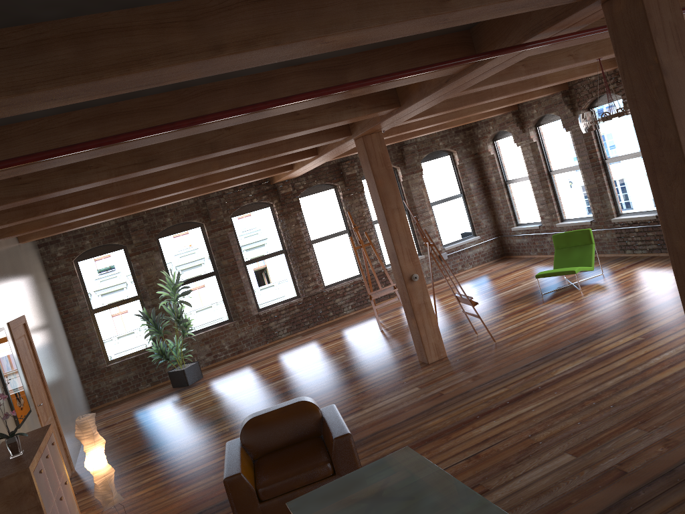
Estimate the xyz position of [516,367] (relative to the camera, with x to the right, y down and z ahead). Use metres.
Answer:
(1.97, 1.56, 6.71)

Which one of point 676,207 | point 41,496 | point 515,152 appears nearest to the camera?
point 676,207

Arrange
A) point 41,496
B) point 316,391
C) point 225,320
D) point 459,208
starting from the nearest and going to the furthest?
point 41,496 → point 316,391 → point 225,320 → point 459,208

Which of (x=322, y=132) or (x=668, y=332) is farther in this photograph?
(x=322, y=132)

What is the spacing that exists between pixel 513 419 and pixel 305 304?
7.16 m

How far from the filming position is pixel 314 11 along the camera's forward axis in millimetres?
2757

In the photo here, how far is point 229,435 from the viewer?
7271 millimetres

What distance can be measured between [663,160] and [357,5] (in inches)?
84.2

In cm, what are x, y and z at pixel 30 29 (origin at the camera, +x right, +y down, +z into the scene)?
(-124, -79, 235)

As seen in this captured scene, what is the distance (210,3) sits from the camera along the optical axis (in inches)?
102

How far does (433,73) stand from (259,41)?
2349 millimetres

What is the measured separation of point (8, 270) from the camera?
7513mm

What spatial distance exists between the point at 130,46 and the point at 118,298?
9565 millimetres

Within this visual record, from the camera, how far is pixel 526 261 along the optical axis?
12.7 meters

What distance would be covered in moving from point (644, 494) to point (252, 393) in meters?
6.00

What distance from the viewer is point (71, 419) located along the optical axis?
28.4 ft

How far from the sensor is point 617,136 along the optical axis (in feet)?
33.3

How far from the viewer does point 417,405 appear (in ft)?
21.1

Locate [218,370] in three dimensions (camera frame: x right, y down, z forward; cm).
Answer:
(-230, 261, 1100)

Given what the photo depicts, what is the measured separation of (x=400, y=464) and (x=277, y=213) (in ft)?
27.9

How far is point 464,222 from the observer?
1373 centimetres

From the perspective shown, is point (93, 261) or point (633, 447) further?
point (93, 261)

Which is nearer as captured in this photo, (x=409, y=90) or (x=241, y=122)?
(x=241, y=122)
